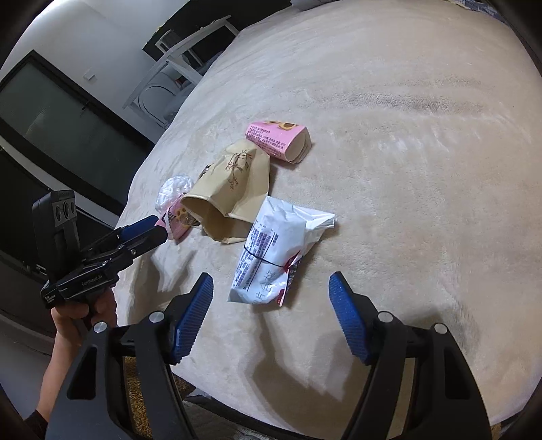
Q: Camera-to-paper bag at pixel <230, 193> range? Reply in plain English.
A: Estimated at 16.0 cm.
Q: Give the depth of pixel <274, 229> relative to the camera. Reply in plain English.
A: It's 12.6 cm away.
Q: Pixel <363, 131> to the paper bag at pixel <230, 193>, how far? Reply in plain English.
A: I'd say 12.8 cm.
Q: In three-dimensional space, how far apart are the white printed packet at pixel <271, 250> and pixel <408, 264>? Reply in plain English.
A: Best guess: 8.8 cm.
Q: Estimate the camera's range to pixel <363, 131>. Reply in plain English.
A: 15.7 cm, roughly.
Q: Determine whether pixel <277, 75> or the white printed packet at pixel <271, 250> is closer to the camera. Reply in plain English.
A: The white printed packet at pixel <271, 250> is closer to the camera.
